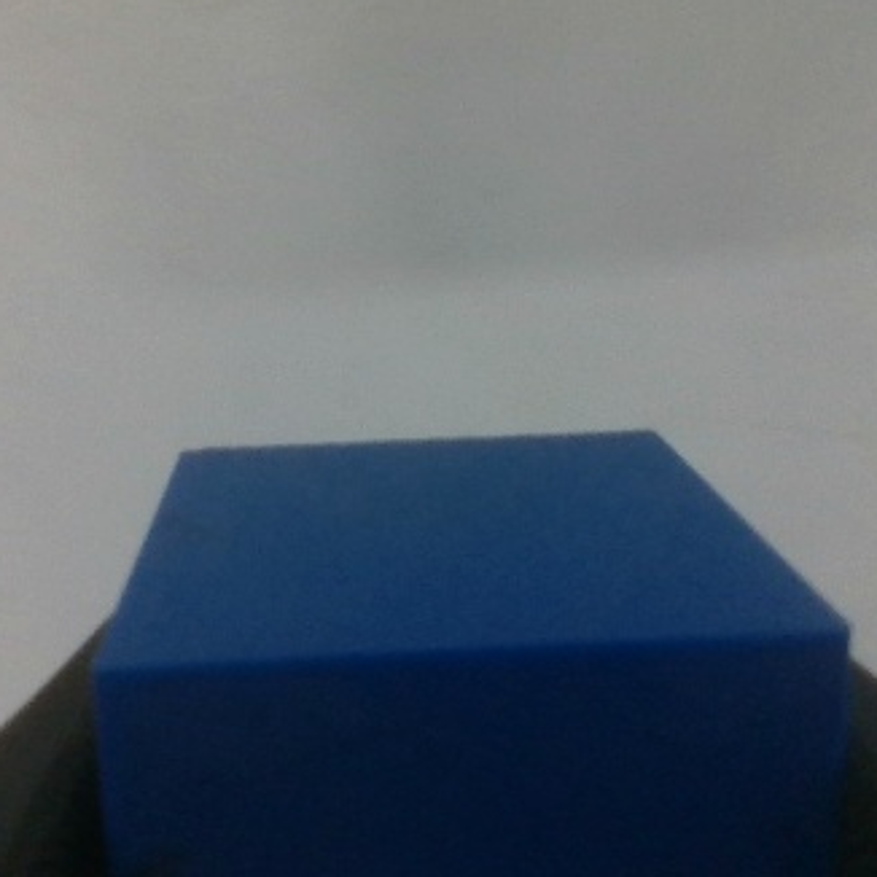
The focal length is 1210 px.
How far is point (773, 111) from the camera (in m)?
0.212
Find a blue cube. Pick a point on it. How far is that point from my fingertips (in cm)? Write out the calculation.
Where the fingertips would meet: pixel (468, 692), depth ≈ 11.9 cm
Blue cube: pixel (474, 660), depth ≈ 9.4 cm
Forward = object depth − fingertip depth = 9.4 − 11.9 = -2.5 cm
Right of the fingertips ≈ 0.0 cm
Down from the fingertips ≈ -0.8 cm
Straight-line distance = √(forward² + right² + down²) = √((-2.5)² + 0.0² + (-0.8)²) = 2.6 cm
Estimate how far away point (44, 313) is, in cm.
20.1
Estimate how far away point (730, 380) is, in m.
0.217
